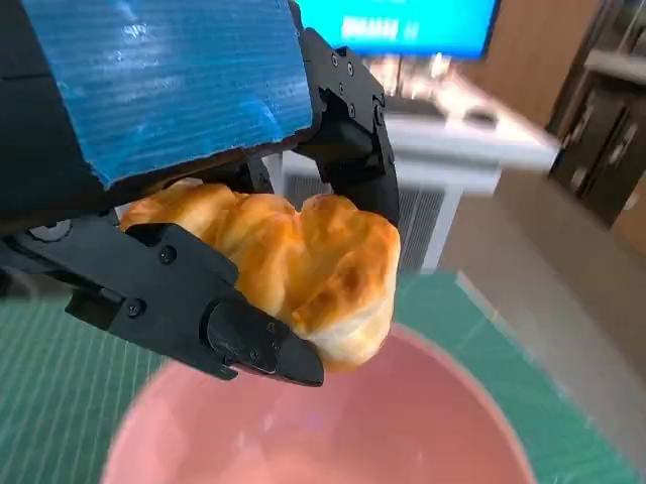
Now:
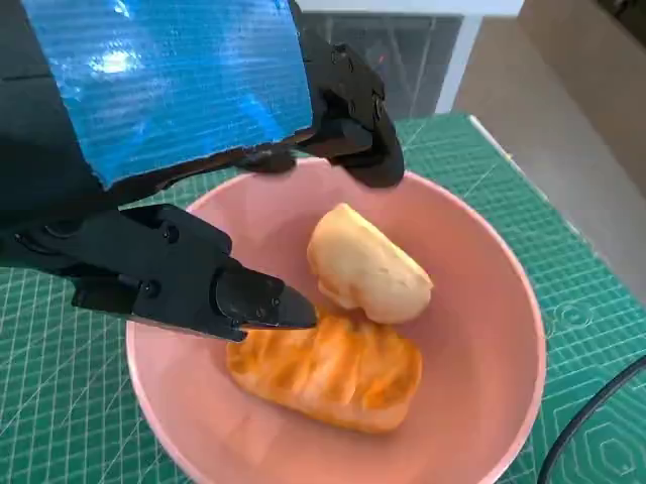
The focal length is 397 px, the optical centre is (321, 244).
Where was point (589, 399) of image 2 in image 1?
out of view
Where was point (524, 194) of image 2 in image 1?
[511, 353]
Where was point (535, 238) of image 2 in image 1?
[523, 399]
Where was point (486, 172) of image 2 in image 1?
[472, 330]
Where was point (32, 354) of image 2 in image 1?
out of view
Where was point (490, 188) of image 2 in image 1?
[476, 345]
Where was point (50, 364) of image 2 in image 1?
out of view
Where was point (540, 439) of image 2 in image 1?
out of view
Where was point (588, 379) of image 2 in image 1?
out of view
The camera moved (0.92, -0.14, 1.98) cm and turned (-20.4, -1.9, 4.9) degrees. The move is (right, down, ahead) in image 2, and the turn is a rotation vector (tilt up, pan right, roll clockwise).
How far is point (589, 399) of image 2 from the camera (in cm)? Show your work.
Match in image 1: out of view, so can't triangulate
Depth ≈ 26.2 cm
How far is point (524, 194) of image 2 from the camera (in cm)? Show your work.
Match in image 1: (511, 353)
Lens distortion: small
Without the rotation = (511, 353) rotated by (20.4, 1.9, -4.9) degrees = (525, 193)
Shift in x = 525 − 524 = 1 px, too small to triangulate
Depth ≈ 39.1 cm
